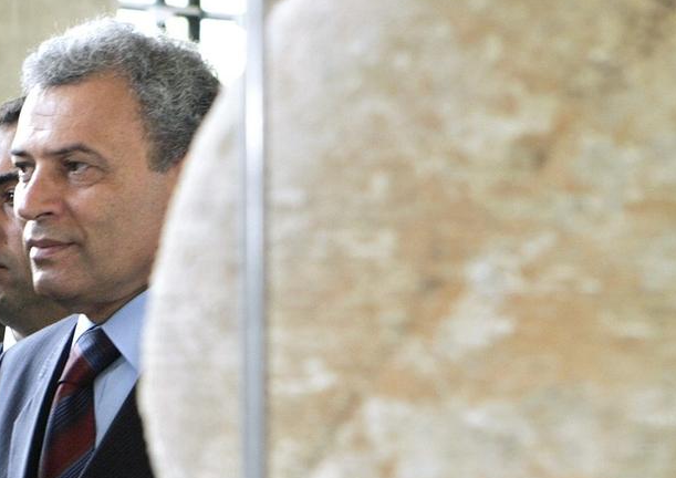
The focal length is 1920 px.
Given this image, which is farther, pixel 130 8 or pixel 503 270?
pixel 130 8

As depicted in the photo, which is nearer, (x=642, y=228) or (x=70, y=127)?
(x=642, y=228)

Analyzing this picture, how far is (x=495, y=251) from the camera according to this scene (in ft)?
4.81

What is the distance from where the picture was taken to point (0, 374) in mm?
4771

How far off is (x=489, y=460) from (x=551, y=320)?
0.38ft

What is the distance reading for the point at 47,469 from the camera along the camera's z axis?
14.1 ft

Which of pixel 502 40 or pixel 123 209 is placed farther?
pixel 123 209

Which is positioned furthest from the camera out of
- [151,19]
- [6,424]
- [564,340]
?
[151,19]

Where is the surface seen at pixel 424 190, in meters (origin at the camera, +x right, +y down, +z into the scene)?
(0.07, -0.04, 1.49)

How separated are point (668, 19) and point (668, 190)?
157 millimetres

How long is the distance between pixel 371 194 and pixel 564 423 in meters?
0.23

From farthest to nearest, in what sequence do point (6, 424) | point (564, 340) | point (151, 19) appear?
point (151, 19) → point (6, 424) → point (564, 340)

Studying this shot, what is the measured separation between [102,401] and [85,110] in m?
0.82

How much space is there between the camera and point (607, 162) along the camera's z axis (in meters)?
1.49

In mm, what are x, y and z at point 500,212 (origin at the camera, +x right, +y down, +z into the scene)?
(123, -20, 1474)

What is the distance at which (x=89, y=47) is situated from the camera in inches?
191

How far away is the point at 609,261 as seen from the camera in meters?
1.47

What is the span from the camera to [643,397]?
4.80 feet

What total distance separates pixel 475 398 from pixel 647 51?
0.31 metres

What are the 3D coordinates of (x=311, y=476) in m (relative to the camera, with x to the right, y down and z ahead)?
(-0.02, 0.19, 1.53)

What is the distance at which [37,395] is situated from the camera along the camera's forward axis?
4.48 m

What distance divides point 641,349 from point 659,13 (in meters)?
0.28

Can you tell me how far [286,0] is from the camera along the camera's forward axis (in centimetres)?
173
